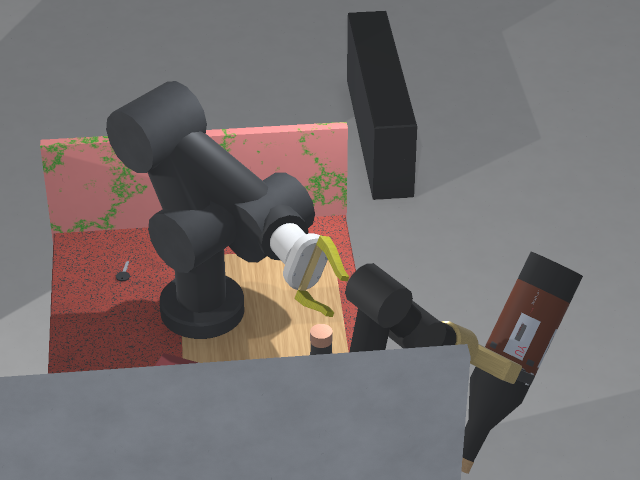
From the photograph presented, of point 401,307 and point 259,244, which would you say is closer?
point 401,307

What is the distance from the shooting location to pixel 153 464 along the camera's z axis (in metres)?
1.755

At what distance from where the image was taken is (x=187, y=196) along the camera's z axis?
247.0 centimetres

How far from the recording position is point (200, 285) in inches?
100.42

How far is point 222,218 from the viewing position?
2495 millimetres

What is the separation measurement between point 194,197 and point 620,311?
1.760m

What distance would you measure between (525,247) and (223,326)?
171.1cm

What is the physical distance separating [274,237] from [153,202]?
46.2 cm

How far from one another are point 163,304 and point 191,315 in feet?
0.179

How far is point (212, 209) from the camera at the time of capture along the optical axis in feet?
8.170

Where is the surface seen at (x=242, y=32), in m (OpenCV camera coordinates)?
(-0.242, -0.647, 4.980)

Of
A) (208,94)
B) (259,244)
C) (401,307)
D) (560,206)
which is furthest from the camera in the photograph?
(208,94)

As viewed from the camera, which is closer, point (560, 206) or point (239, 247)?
point (239, 247)

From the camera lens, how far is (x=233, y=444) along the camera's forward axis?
1749mm

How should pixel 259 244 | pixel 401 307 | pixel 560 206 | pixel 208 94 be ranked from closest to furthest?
pixel 401 307, pixel 259 244, pixel 560 206, pixel 208 94

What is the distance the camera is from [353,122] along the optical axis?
4592mm

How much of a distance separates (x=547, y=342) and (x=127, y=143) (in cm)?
74.5

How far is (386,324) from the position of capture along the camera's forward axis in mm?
1834

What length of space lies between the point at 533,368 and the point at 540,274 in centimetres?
12.4

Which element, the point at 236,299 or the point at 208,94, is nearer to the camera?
the point at 236,299

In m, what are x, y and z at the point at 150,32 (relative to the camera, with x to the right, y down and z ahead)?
(-0.528, -0.647, 4.980)

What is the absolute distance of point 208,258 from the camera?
8.249 ft

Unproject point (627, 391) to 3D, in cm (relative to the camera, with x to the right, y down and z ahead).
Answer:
(71.7, 35.3, 372.3)
